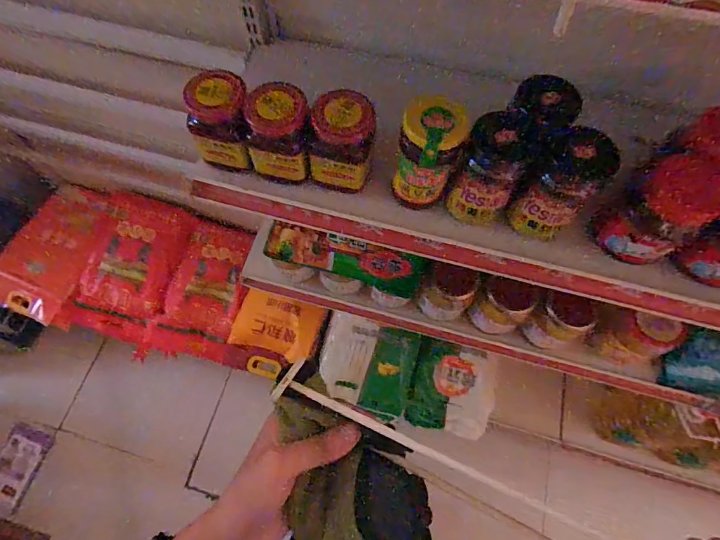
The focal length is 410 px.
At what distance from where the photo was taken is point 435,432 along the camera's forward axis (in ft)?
3.912

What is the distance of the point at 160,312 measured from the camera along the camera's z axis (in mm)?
1272

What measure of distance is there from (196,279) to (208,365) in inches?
11.35

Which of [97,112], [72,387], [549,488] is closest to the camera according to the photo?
[97,112]

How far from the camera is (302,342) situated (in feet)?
3.999

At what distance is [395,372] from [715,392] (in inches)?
26.14

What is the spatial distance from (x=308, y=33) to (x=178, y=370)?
45.25 inches

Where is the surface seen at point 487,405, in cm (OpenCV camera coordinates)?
(35.6, 38.3, 118.7)

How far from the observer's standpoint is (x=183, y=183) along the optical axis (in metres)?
1.220

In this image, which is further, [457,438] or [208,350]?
[208,350]

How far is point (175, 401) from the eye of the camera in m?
1.383

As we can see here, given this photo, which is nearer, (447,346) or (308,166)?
(308,166)

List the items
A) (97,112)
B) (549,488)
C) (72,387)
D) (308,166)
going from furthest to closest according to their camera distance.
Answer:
(72,387)
(549,488)
(97,112)
(308,166)

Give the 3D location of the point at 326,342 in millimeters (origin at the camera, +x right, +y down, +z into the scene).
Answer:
(-101, 211, 1192)

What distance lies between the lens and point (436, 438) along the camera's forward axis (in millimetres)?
1190

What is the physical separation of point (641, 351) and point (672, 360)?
0.091m

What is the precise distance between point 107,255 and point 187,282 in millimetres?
258

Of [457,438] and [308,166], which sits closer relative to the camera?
[308,166]

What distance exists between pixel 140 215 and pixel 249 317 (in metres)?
0.482

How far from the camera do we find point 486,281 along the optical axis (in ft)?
2.317

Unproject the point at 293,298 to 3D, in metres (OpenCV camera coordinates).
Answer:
(-0.199, 0.086, 1.207)

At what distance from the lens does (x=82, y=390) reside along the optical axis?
4.871 feet

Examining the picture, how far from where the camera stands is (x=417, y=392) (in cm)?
118.1
